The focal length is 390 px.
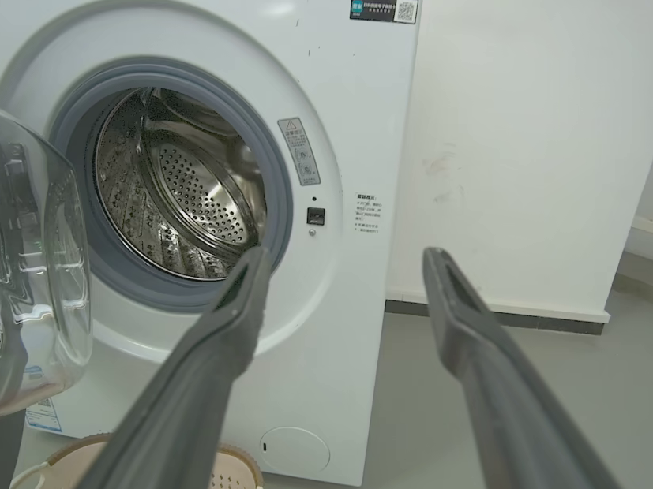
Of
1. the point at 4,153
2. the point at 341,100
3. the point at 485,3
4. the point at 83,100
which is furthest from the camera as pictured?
the point at 485,3

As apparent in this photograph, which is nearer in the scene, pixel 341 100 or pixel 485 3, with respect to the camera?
pixel 341 100

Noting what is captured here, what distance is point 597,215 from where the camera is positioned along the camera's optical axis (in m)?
1.003

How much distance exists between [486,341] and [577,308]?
1244mm

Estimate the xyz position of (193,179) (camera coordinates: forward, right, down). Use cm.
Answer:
(91.2, -30.9, -15.2)

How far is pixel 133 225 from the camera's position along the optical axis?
682mm

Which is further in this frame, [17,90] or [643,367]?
[643,367]

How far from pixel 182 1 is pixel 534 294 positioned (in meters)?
1.097

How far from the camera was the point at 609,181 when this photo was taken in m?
0.968

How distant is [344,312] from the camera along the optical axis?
0.521 m

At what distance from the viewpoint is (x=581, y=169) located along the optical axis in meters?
0.967

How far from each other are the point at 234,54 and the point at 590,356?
113.7 cm

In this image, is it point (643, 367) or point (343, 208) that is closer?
point (343, 208)

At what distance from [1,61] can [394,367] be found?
92.0 cm

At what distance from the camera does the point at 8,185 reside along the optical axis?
305 millimetres

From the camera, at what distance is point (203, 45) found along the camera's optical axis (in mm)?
438

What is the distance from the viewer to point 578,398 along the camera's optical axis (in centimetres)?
88.4

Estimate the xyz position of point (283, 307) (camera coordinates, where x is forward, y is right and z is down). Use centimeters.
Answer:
(55.1, -6.2, 8.8)

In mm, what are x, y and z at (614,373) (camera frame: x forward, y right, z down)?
(968, 738, 332)

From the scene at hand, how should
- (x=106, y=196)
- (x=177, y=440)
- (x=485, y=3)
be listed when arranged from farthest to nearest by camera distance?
(x=485, y=3) → (x=106, y=196) → (x=177, y=440)

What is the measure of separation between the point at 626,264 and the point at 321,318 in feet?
4.861

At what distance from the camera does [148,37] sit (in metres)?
0.444

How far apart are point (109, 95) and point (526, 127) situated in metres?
0.900
